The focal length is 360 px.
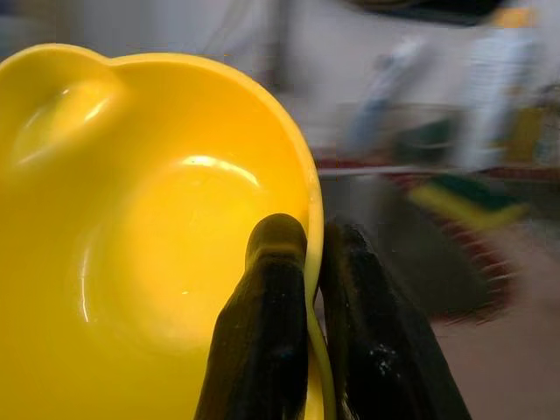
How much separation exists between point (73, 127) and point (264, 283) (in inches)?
4.31

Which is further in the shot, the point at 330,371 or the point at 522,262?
the point at 522,262

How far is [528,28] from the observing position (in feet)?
1.448

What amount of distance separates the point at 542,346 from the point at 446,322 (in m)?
0.059

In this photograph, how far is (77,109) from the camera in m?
0.130

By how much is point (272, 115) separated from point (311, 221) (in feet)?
0.108

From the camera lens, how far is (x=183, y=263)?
137 millimetres

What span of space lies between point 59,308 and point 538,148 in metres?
0.698

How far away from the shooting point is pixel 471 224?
366 mm

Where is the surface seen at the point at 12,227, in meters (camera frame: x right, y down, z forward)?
(-0.103, 0.007, 0.133)

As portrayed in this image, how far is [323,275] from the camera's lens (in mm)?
82

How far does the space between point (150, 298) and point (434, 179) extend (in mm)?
387

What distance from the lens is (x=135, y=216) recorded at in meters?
0.145

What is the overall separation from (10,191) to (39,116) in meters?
0.030

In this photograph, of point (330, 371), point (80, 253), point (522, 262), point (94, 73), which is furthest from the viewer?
point (522, 262)

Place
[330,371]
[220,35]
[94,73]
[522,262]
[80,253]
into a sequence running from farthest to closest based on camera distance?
[220,35]
[522,262]
[80,253]
[94,73]
[330,371]

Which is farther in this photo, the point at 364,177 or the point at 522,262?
the point at 364,177

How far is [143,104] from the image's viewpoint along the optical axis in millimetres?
126

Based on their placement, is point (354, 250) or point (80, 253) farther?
point (80, 253)

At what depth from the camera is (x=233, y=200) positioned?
0.447 feet

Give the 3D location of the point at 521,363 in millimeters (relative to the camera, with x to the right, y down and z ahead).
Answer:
(150, 98, 221)

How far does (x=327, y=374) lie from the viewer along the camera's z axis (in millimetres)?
68

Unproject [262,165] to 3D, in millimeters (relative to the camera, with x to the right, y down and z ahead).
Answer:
(-8, -15, 127)
